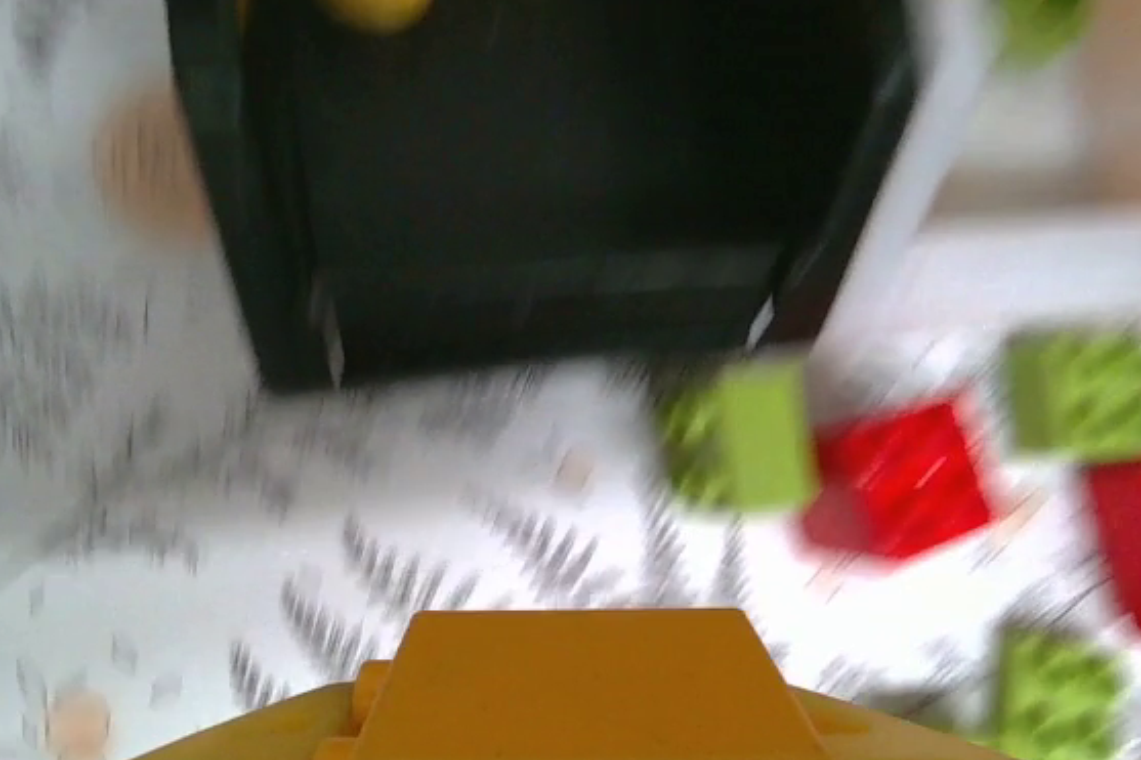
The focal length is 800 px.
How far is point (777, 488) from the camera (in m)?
0.174
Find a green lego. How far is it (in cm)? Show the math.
Pixel: (1084, 388)
Edges: (1090, 332), (1090, 459)
Apparent size = 459 - 332 = 127 px
Actual size ≈ 3.3 cm
Depth = focal length × actual size / apparent size = 800 × 3.3 / 127 = 20.8 cm
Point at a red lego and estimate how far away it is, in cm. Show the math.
Pixel: (902, 490)
Edges: (805, 512), (974, 462)
Apparent size = √((974 - 805)² + (512 - 462)²) = 176 px
Actual size ≈ 3.9 cm
Depth = focal length × actual size / apparent size = 800 × 3.9 / 176 = 17.7 cm
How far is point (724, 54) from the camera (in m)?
0.178
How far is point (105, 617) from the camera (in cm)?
17.6
